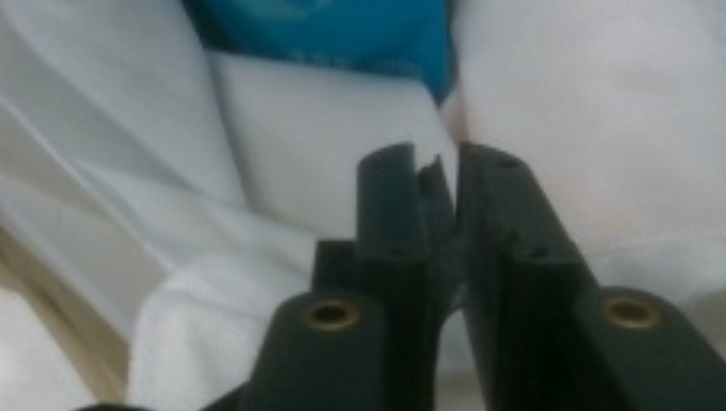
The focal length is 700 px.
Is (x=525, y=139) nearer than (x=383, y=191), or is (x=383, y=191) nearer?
(x=383, y=191)

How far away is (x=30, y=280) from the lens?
0.174m

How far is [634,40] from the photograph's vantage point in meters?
0.157

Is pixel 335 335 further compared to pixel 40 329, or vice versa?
pixel 40 329

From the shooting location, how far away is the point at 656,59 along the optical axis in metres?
0.156

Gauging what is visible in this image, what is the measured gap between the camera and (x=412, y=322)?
7.6cm

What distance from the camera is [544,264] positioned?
74mm

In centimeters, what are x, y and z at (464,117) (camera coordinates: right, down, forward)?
(2.3, -2.0, 15.6)

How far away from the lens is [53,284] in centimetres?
17.4

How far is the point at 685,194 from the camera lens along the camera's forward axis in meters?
0.146

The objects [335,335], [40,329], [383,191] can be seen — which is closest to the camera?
[335,335]

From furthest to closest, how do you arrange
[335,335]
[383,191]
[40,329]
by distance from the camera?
[40,329] → [383,191] → [335,335]

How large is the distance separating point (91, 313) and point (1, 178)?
0.038 meters

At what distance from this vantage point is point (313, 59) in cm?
16.5

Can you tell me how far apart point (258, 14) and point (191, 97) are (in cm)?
2.5

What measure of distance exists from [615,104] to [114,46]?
4.45 inches

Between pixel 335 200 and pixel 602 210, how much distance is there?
0.056 meters

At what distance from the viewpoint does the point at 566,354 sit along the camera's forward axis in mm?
71

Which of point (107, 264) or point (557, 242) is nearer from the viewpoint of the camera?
point (557, 242)

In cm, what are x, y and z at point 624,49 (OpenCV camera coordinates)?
(6.0, -3.6, 15.7)

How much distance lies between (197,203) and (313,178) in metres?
0.026

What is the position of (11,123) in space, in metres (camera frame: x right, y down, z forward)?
(-0.072, -0.017, 0.142)

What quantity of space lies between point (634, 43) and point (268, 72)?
0.085 metres
